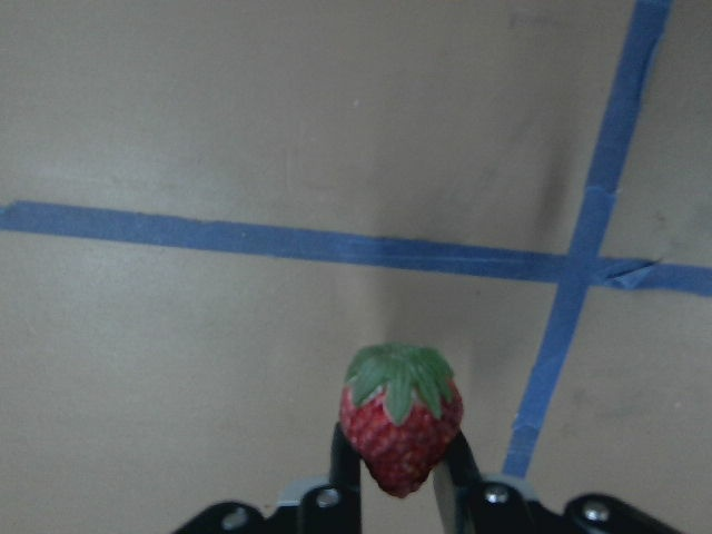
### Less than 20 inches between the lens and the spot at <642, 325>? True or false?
true

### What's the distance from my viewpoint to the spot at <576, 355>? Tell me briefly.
Somewhere near 7.7 inches.

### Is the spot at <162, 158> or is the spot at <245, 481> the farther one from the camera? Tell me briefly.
It would be the spot at <245, 481>.

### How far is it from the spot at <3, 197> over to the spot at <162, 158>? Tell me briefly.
Approximately 2.4 inches.

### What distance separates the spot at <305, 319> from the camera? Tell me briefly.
Depth: 7.9 inches.

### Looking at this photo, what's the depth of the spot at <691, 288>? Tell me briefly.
7.5 inches, roughly.

